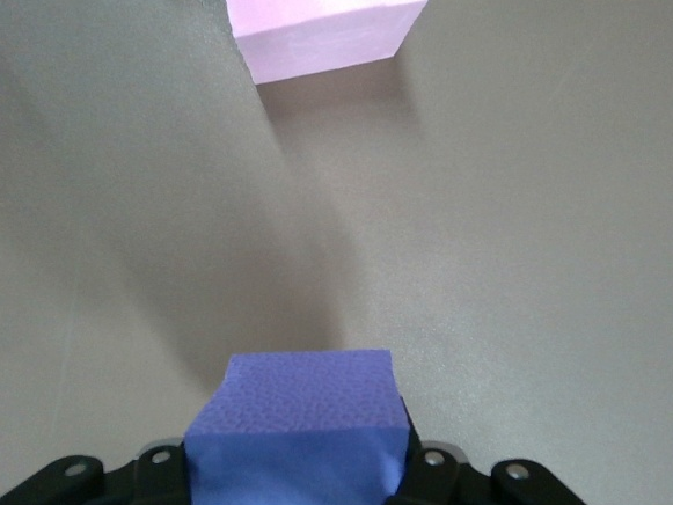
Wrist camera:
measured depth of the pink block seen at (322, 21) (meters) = 0.15
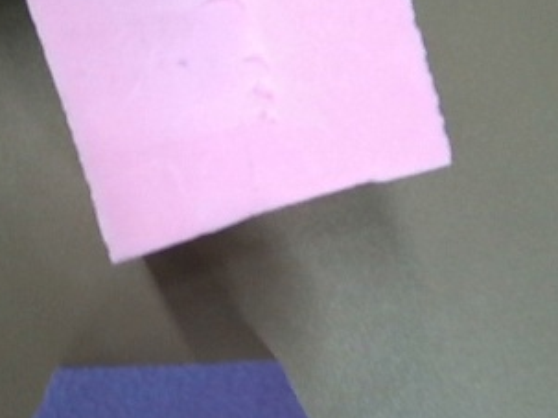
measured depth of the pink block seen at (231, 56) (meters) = 0.12
